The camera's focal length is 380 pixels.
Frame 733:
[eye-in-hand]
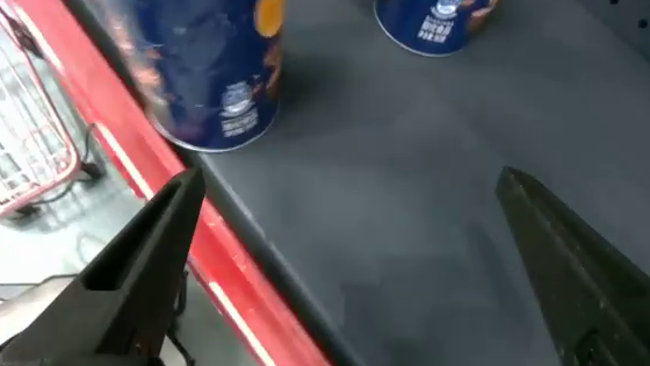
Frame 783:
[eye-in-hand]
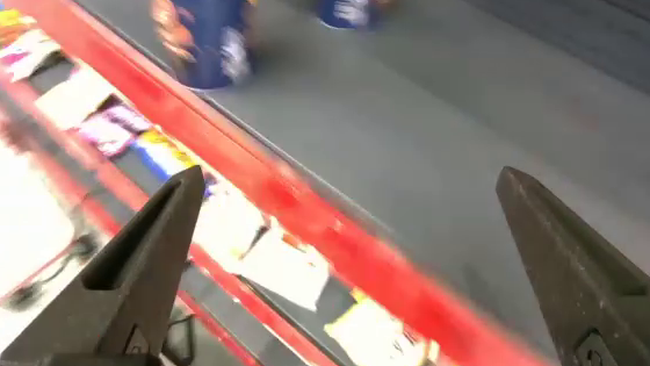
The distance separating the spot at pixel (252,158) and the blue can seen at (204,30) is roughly 87 millimeters.
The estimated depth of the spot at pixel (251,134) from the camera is 273 millimeters.
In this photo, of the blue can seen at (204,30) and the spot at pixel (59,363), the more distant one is the blue can seen at (204,30).
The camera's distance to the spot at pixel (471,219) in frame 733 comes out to 197 millimeters.
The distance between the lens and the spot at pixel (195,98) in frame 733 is 140 millimeters.
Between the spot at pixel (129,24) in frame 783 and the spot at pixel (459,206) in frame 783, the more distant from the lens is the spot at pixel (129,24) in frame 783.
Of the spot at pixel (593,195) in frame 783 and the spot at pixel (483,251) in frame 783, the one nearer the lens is the spot at pixel (483,251) in frame 783.
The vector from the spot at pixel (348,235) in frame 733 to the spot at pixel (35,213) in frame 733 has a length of 1174 millimeters.
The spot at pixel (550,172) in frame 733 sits 218 millimeters from the camera.
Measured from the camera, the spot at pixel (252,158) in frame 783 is 267 millimeters away.
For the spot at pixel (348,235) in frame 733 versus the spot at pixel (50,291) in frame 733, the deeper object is the spot at pixel (50,291) in frame 733.
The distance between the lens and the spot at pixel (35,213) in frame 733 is 1027 millimeters.
